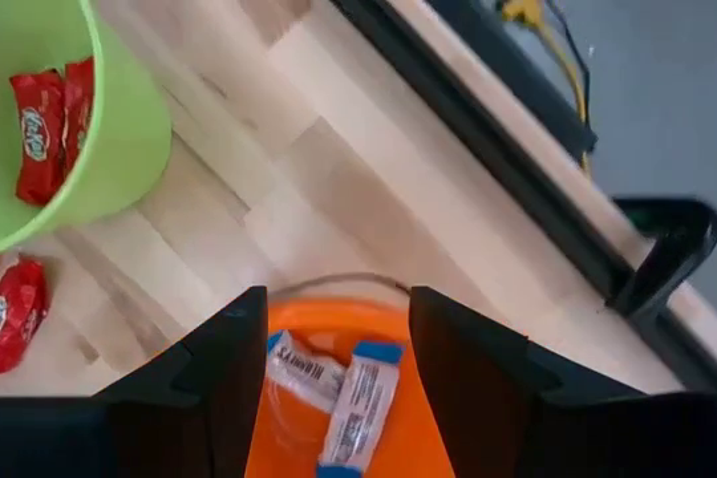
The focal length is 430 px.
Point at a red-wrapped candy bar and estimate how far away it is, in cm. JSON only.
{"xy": [79, 93], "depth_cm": 26.7}
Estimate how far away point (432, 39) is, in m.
0.261
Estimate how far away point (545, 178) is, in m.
0.259
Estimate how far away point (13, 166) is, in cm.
27.4
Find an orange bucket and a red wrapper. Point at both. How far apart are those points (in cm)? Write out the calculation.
Orange bucket: at (329, 323), depth ≈ 26.4 cm
Red wrapper: at (16, 300), depth ≈ 27.9 cm
Gap across the image ≈ 20.4 cm
Depth gap = 27.9 - 26.4 = 1.5 cm
Straight-line distance = √(gap across the image² + depth gap²) = √(20.4² + 1.5²) = 20.5 cm
